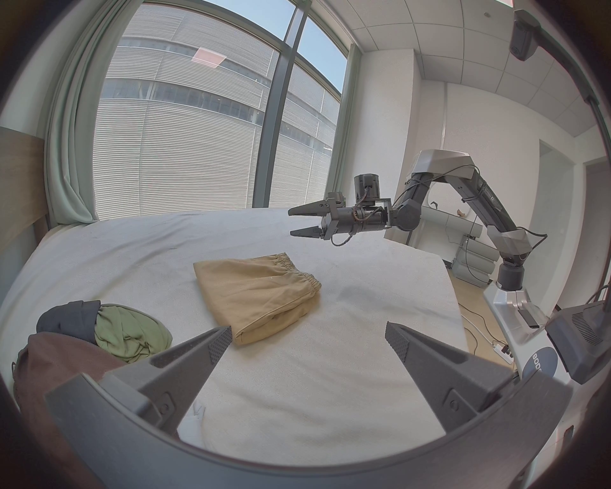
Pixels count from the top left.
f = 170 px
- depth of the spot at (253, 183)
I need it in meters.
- 1.468 meters, roughly.
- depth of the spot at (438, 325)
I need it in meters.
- 0.330 meters, roughly.
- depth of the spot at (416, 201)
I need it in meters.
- 0.296 meters, roughly.
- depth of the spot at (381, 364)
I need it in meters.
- 0.231 meters, roughly.
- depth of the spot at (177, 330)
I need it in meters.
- 0.218 meters, roughly.
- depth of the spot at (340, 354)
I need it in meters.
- 0.251 meters, roughly.
